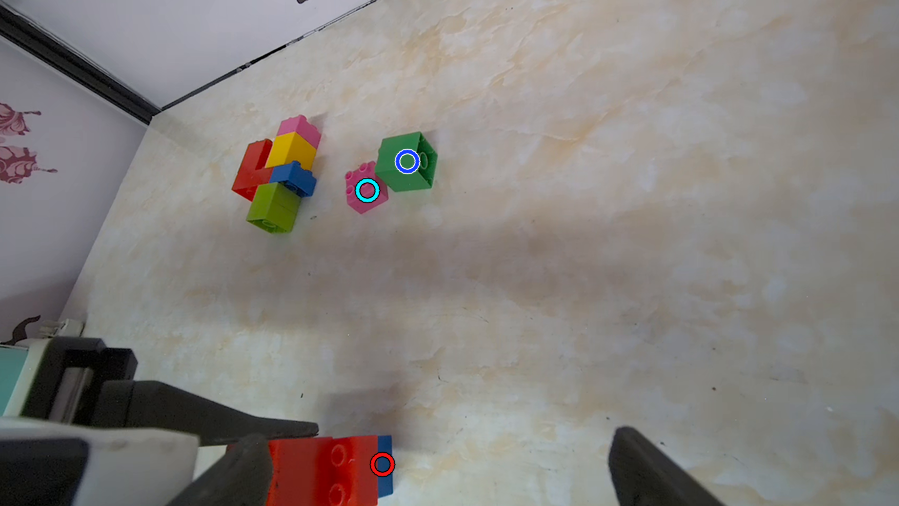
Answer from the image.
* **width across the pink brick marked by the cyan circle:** 34 mm
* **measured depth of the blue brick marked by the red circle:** 214 mm
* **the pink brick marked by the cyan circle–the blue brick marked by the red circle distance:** 197 mm
